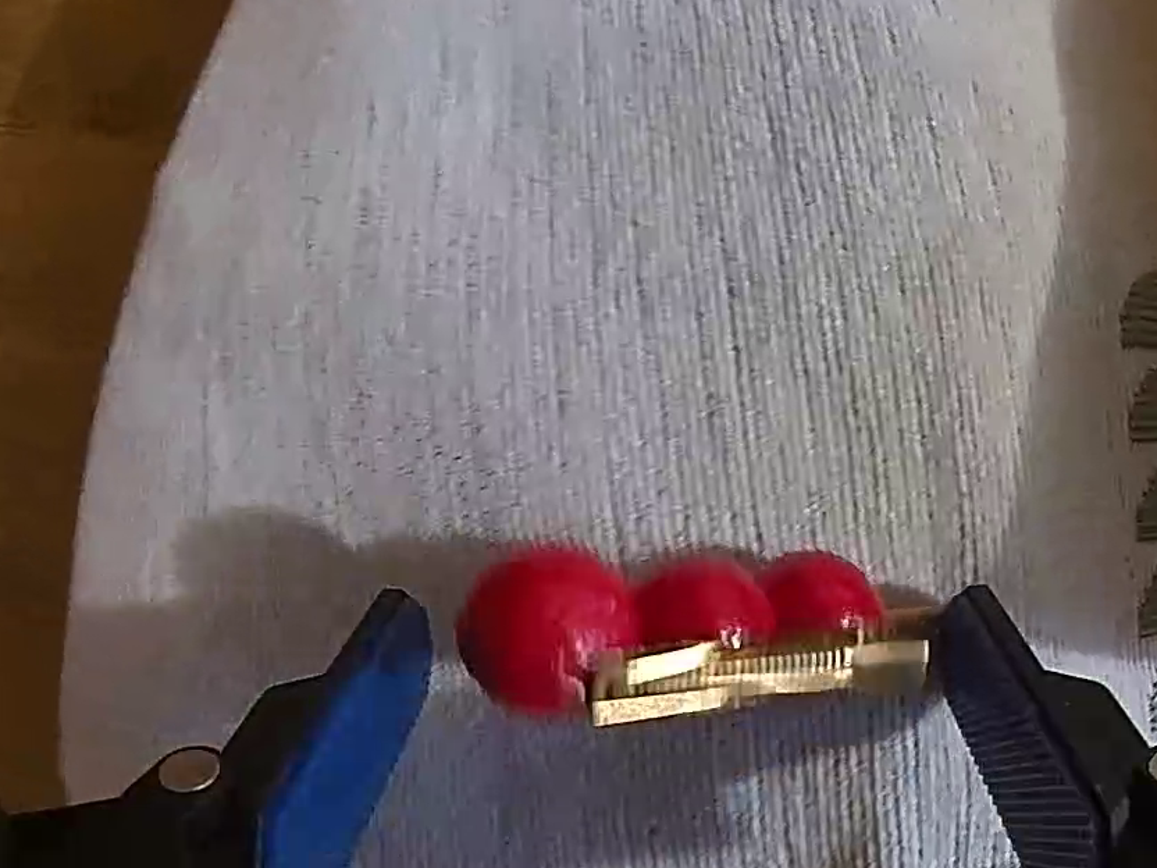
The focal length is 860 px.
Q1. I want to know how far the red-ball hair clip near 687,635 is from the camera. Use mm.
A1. 107 millimeters

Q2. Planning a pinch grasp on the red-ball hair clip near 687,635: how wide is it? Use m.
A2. 0.021 meters

